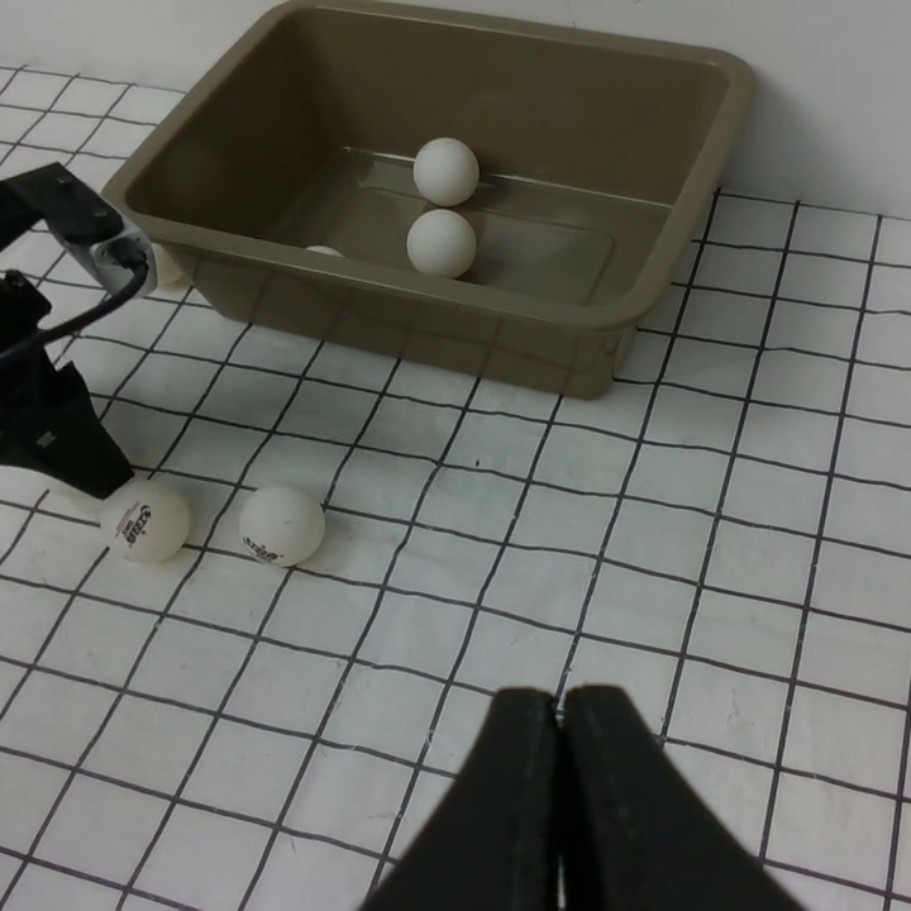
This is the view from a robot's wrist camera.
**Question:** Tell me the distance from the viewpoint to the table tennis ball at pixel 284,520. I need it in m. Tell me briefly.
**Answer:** Its depth is about 0.531 metres.

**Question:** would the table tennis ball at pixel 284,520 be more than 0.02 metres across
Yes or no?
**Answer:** yes

